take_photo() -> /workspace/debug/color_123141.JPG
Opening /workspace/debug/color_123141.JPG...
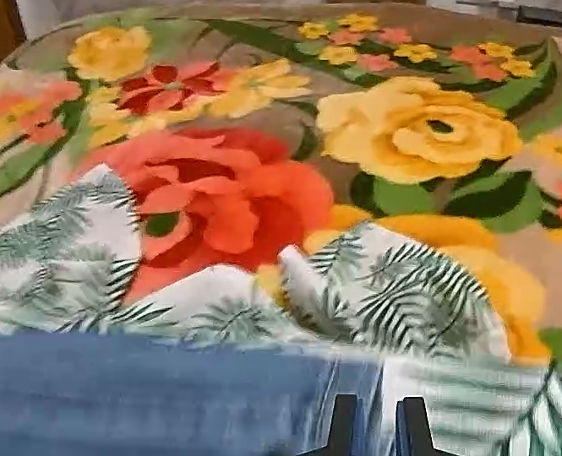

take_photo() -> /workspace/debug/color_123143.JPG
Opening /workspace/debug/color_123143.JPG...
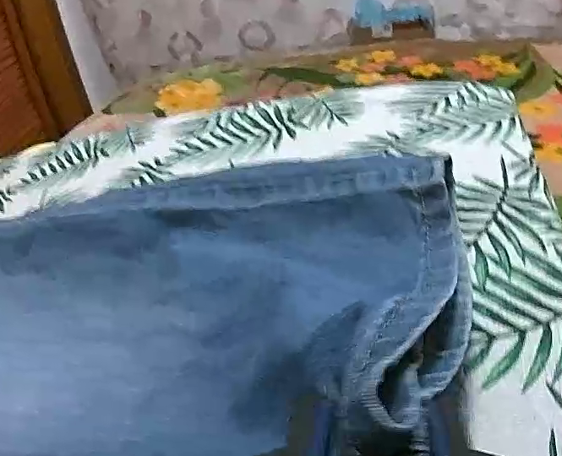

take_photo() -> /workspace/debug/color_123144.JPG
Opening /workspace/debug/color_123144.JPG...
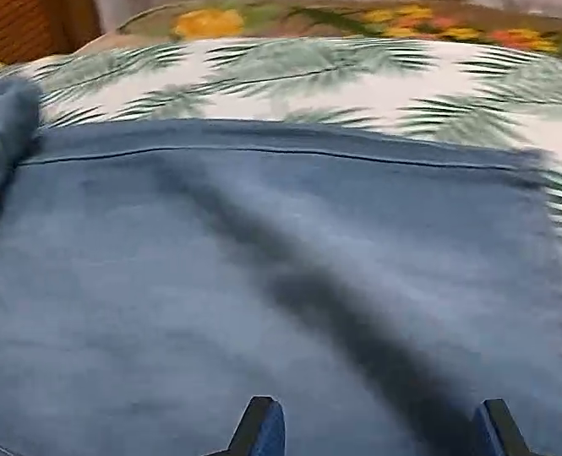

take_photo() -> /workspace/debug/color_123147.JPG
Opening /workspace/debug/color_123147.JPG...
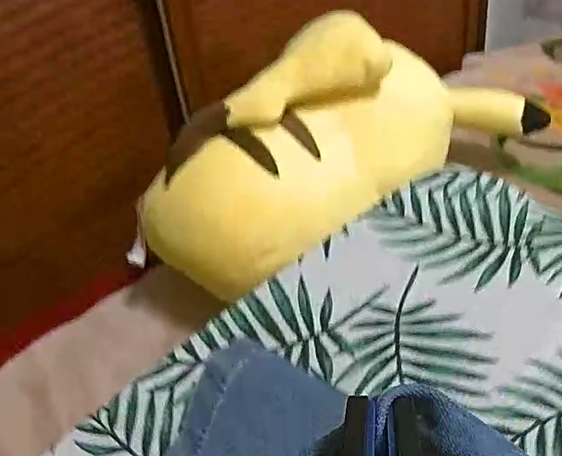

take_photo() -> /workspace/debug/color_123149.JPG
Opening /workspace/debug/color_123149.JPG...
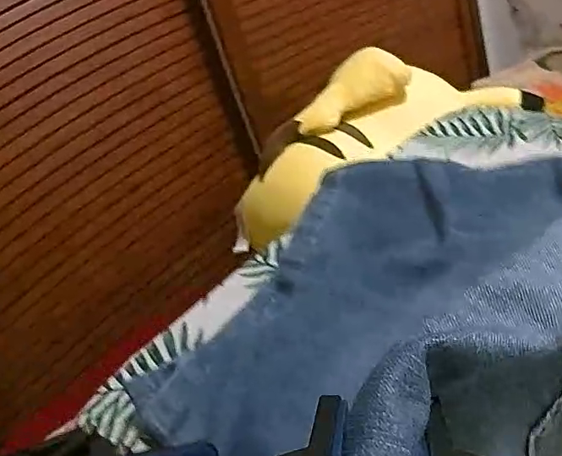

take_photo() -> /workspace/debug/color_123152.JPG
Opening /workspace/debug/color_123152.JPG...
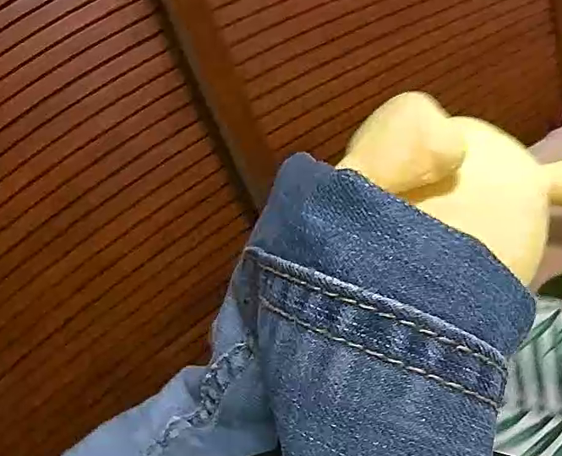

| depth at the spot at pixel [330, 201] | 9.8 cm |
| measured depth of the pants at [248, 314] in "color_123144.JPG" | 18.1 cm |
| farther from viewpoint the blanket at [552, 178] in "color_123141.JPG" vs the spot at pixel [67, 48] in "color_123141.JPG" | The spot at pixel [67, 48] in "color_123141.JPG" |
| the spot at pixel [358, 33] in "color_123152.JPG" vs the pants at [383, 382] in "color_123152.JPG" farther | The spot at pixel [358, 33] in "color_123152.JPG" |
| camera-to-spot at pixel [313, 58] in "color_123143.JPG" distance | 147.0 cm |
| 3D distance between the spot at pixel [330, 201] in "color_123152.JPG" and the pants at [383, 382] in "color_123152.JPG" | 3.4 cm |
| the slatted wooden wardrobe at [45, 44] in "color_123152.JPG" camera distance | 48.9 cm |
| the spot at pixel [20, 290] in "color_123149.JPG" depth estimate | 73.0 cm |
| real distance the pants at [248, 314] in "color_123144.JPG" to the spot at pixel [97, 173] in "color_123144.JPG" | 12.7 cm |
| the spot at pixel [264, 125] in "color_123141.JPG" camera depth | 68.3 cm |
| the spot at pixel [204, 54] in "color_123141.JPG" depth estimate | 89.8 cm |
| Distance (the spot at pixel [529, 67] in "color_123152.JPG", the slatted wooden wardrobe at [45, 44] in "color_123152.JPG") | 76.5 cm |
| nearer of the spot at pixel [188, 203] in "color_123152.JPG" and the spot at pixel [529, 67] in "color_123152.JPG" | The spot at pixel [188, 203] in "color_123152.JPG" |
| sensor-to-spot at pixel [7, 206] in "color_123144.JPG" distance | 25.3 cm |
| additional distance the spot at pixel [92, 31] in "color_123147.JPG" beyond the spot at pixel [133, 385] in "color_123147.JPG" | 33.9 cm |
